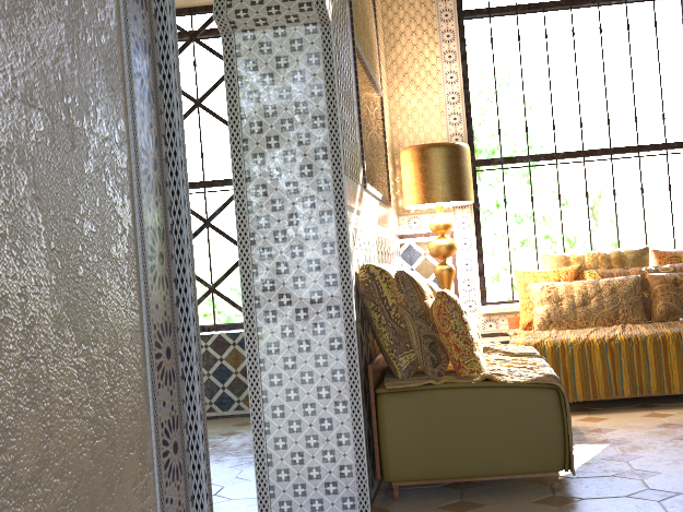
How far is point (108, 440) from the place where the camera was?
2026 millimetres

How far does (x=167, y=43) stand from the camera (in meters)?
2.59

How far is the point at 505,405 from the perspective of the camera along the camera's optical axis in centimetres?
624

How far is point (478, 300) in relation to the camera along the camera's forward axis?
10848 millimetres

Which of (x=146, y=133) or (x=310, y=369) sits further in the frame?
(x=310, y=369)

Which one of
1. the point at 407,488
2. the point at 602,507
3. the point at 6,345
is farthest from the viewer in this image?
the point at 407,488

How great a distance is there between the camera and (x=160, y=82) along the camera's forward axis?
2572 mm

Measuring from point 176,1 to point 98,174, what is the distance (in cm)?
1013

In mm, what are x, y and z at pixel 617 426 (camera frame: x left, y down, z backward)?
(-2451, 1512, -8477)

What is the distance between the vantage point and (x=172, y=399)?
2.44 metres

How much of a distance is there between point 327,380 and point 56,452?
428cm

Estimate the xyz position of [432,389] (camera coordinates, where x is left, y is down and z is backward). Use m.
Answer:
(-0.59, 0.87, -6.32)

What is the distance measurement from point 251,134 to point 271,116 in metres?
0.17

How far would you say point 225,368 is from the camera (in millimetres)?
11230

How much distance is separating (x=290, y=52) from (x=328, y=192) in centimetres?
91

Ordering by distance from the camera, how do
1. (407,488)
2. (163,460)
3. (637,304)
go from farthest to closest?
(637,304) → (407,488) → (163,460)

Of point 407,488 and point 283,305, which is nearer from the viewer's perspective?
point 283,305

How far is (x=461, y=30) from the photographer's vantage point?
1187 cm

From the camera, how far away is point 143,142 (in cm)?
238

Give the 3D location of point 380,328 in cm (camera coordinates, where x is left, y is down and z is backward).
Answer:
(-27, 49, -662)

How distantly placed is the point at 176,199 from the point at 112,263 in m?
0.48

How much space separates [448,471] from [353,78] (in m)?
3.03

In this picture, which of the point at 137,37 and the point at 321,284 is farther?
the point at 321,284
